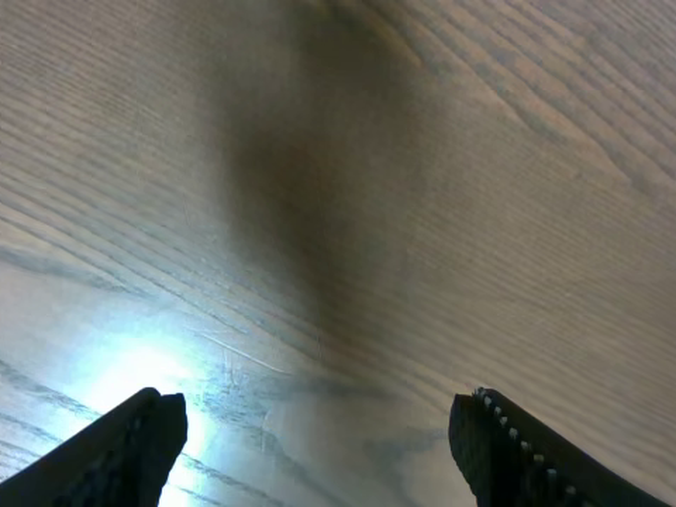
[request] Estimate how far the spot at (606, 387) lies from the spot at (620, 211) in the physical scene. Tell me briefly.
[reply] ~0.115m
[request] Work out how far the spot at (620, 211) is from the camera's viewpoint. Answer in a sentence.
[reply] The camera is 0.303m from the spot at (620, 211).
[request] How far is the spot at (606, 387) from where the picture was taken? Answer in a sentence.
[reply] I'd estimate 0.303m.
[request] distance camera the spot at (427, 385)
Answer in a sentence.
[reply] Its depth is about 0.272m.
[request] Depth check: which is nearer the camera, the spot at (0, 59) or the spot at (642, 124)? Answer in a sentence.
[reply] The spot at (0, 59) sits closer.
[request] How far back from the lens is the spot at (297, 165)? Tell me briefly.
[reply] 0.251m.
[request] distance camera the spot at (368, 179)
Tell me briefly.
[reply] Looks like 0.261m.
